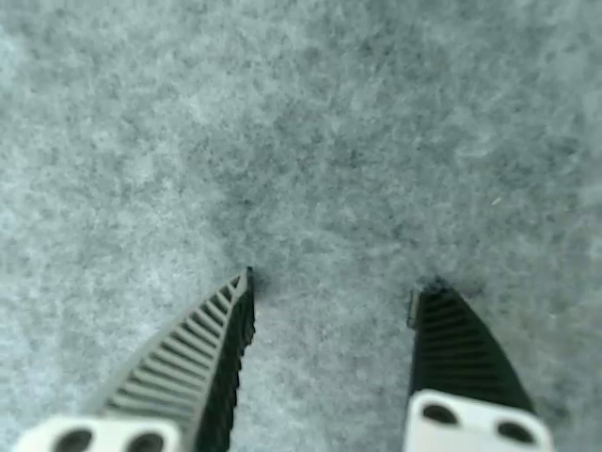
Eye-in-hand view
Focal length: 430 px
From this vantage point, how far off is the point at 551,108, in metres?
About 0.105 metres.
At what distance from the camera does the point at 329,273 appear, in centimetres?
About 11.6 centimetres.
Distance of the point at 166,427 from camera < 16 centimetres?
Yes.
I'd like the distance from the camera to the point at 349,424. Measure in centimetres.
About 13.3 centimetres.
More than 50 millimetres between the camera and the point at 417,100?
Yes.
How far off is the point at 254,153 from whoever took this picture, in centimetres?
About 10.6 centimetres.
